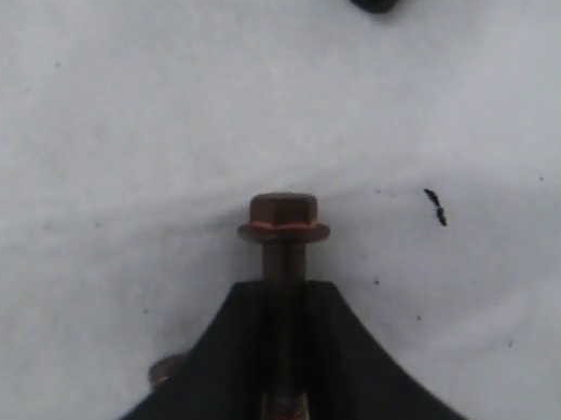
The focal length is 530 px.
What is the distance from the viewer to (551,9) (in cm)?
14.5

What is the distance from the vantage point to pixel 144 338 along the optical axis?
0.123 m

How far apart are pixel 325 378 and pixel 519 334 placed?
0.265 ft

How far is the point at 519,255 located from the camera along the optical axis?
14.5 cm

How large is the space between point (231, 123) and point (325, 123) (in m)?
0.024

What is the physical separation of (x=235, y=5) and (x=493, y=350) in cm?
11.1

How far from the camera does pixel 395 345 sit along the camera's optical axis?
138 millimetres

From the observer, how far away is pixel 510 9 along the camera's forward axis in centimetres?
14.2

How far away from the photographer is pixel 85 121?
0.118 meters

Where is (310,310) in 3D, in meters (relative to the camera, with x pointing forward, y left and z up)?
(0.104, -0.006, -0.019)

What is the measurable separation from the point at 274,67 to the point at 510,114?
0.066 m

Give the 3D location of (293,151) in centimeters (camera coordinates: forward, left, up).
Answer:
(13.0, -0.3, 1.4)

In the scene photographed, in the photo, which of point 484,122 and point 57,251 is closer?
point 57,251

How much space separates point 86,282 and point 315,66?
0.074 metres

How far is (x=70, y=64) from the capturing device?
0.117 m

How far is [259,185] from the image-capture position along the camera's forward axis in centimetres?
12.8

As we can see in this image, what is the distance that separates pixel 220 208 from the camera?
0.126m

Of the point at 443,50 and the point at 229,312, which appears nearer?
the point at 229,312

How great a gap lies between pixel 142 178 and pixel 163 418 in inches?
2.54

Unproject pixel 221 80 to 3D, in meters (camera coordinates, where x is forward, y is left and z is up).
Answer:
(0.125, 0.014, 0.031)
